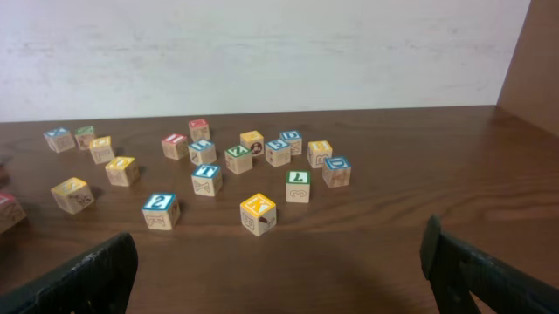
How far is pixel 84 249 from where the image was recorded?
305 mm

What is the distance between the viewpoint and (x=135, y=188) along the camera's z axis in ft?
1.295

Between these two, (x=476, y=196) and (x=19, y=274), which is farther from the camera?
(x=476, y=196)

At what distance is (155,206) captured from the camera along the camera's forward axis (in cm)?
31.5

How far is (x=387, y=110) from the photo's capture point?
61.3cm

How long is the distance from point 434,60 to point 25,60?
2.657 ft

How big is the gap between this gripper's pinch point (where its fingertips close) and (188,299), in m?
0.202

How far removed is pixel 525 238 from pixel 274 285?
27.7cm

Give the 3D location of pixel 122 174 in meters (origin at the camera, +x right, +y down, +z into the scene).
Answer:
(-0.211, 0.025, 0.386)

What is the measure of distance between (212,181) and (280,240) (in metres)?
0.118

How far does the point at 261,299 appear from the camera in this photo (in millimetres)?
253

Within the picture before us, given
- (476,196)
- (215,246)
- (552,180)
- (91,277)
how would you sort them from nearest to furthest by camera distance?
(91,277)
(215,246)
(476,196)
(552,180)

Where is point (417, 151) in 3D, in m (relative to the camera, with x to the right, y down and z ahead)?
(0.233, -0.007, 0.466)

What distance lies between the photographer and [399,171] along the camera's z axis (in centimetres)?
41.7

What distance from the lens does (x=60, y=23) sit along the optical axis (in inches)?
19.93

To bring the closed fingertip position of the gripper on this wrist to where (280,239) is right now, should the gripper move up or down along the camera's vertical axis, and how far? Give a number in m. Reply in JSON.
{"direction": "down", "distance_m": 0.057}

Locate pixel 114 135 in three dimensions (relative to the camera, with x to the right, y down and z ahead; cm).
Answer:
(-30.6, -3.8, 53.3)

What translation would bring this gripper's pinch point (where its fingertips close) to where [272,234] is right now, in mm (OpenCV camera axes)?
(-5, 53, 224)

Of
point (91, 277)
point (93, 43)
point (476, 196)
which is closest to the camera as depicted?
point (91, 277)

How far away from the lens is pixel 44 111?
1.917 ft

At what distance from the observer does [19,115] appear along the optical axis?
1.918 ft

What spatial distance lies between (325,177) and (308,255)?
0.443 feet

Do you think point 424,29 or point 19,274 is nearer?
point 19,274

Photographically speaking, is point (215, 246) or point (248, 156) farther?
point (248, 156)

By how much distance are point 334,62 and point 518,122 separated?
382 millimetres

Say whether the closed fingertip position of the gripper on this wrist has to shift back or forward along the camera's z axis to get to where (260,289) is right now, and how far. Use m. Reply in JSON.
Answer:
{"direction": "forward", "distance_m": 0.167}

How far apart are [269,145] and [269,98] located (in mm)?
205
